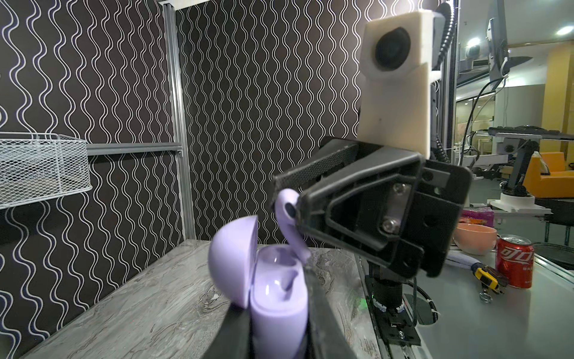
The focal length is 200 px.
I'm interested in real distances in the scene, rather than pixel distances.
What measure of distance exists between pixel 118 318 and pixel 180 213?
17.93 inches

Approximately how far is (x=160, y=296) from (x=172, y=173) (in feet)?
1.542

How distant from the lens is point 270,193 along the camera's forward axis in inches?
33.47

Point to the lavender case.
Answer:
(275, 306)

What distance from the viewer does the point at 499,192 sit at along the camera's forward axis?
1.095 metres

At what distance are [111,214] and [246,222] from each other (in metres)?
0.762

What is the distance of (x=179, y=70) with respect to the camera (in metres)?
0.888

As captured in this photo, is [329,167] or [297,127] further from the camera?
[297,127]

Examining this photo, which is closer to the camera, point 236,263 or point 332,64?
point 236,263

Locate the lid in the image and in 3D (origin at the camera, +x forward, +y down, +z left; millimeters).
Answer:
(231, 258), at (72, 30, 18)

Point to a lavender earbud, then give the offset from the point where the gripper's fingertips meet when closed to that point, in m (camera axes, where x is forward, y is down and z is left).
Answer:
[287,217], offset (-0.007, -0.031, -0.003)

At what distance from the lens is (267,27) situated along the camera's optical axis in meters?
0.763

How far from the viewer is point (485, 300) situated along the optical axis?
488mm

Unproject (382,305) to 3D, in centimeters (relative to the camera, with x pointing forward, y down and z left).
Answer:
(46.6, 29.9, -23.5)

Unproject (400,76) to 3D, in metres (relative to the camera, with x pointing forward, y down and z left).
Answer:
(0.120, -0.051, -0.071)

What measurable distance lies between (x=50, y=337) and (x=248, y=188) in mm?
624

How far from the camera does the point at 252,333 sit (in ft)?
0.216

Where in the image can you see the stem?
(295, 242)

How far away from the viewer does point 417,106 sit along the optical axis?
120 millimetres

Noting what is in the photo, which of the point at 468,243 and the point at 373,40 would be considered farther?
the point at 468,243

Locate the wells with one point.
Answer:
[276, 264]

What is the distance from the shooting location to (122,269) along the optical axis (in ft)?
2.137
